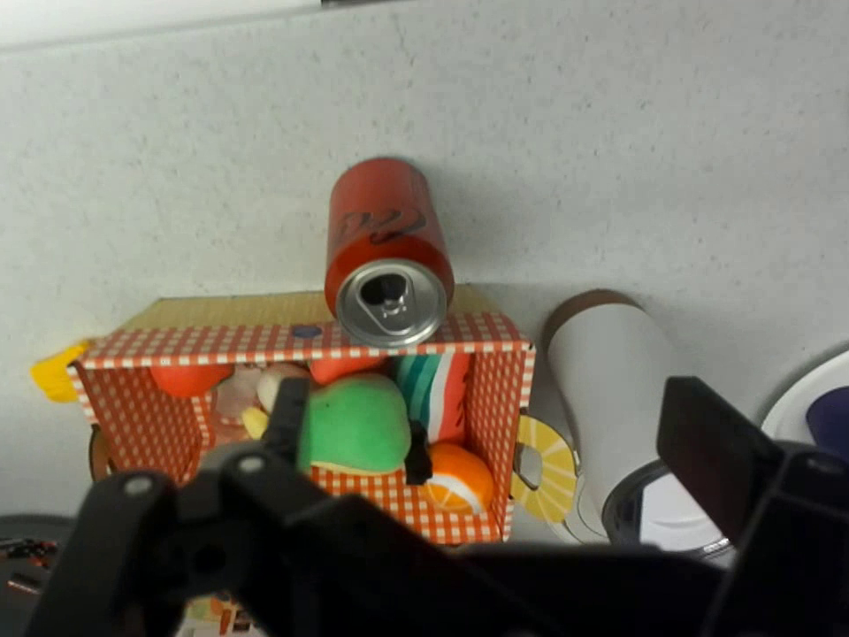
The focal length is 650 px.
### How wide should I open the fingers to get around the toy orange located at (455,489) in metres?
0.042

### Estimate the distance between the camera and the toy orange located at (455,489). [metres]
0.439

